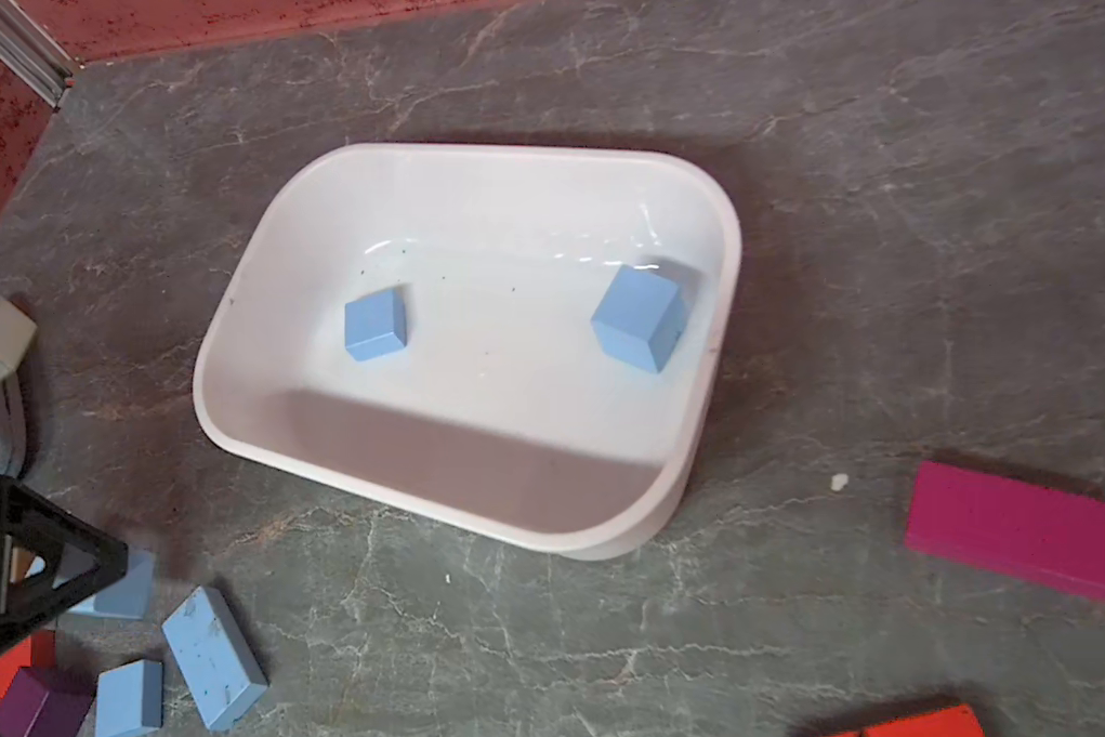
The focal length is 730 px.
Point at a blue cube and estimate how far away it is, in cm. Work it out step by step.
Pixel: (643, 312)
Edges: (603, 299), (679, 337)
Size in pixels = √((679 − 603)² + (337 − 299)²) = 85 px
Actual size ≈ 3.7 cm
Depth = focal length × actual size / size in pixels = 730 × 3.7 / 85 = 31.8 cm
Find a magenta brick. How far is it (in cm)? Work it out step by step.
Pixel: (1033, 532)
Edges: (1008, 575), (1030, 484)
Size in pixels = √((1030 − 1008)² + (575 − 484)²) = 94 px
Actual size ≈ 3.1 cm
Depth = focal length × actual size / size in pixels = 730 × 3.1 / 94 = 24.1 cm
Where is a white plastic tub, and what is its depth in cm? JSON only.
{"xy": [498, 429], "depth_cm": 35.5}
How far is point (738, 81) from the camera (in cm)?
38.5
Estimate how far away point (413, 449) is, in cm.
36.8
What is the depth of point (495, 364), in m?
0.370
